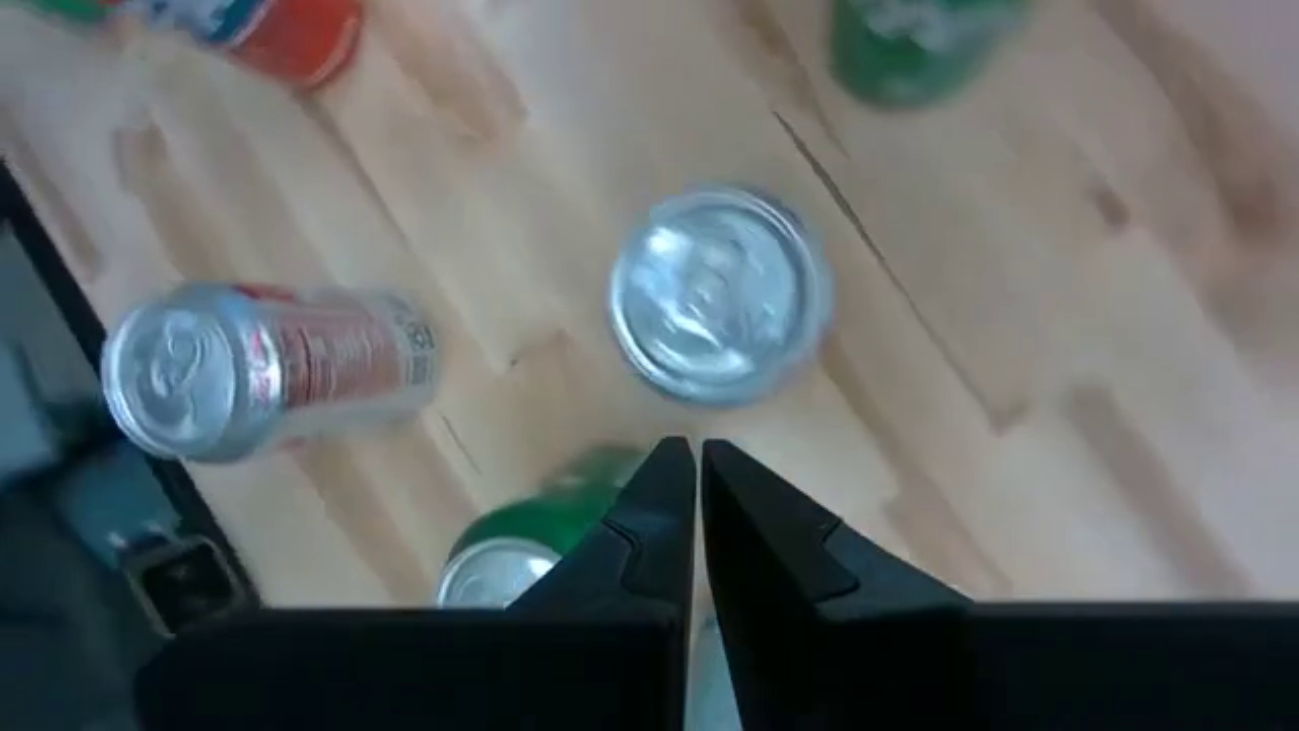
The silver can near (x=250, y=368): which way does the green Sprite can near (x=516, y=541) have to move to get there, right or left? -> left
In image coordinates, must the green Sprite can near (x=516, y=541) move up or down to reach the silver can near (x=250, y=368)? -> up
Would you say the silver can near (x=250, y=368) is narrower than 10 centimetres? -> yes
